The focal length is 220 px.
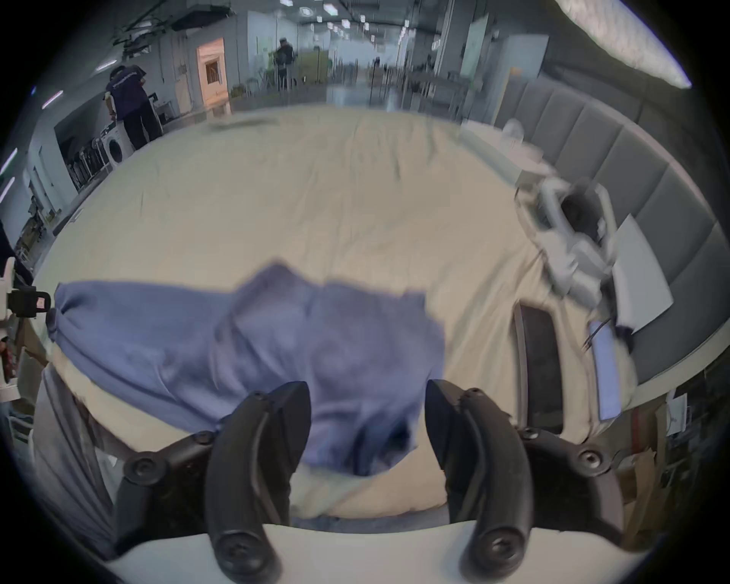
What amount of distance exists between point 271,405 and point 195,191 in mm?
423

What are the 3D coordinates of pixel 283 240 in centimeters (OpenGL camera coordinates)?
(-9.8, 6.2, -24.3)

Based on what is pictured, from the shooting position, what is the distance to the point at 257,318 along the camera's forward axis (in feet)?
0.580

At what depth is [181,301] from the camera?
0.593ft

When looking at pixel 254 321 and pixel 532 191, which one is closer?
pixel 254 321

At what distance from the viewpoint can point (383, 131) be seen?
1.607 feet

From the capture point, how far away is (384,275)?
0.230 metres

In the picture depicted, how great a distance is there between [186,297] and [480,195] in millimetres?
493

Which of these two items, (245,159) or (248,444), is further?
(245,159)

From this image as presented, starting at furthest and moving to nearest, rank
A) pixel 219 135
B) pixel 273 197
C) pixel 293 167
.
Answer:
pixel 219 135
pixel 293 167
pixel 273 197

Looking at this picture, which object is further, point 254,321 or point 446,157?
point 446,157

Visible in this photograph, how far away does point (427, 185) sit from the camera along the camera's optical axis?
0.342m

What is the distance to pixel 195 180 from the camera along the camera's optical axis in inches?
12.43

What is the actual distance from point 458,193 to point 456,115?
3536 mm

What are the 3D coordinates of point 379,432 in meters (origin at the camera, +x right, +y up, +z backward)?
(0.012, -0.114, -0.153)

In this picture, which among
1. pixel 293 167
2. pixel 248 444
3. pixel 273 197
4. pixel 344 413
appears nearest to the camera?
pixel 248 444

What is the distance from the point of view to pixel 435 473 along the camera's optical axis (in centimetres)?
13.2

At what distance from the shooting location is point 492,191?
37.6 cm

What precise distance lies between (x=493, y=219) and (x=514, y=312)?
0.605 ft

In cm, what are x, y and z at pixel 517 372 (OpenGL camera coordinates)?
(16.0, -8.4, -18.0)

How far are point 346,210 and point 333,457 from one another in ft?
0.918

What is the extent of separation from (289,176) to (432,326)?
0.323 meters

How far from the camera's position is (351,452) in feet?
0.481
